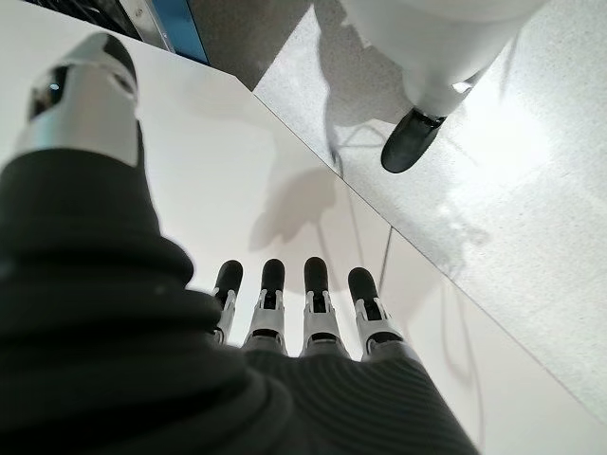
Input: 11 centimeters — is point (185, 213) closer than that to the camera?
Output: No.
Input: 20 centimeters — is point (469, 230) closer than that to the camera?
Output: No.
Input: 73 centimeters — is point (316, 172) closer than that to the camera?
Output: Yes.
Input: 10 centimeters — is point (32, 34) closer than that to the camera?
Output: No.
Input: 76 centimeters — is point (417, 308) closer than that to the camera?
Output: Yes.
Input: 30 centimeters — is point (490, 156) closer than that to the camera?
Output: No.
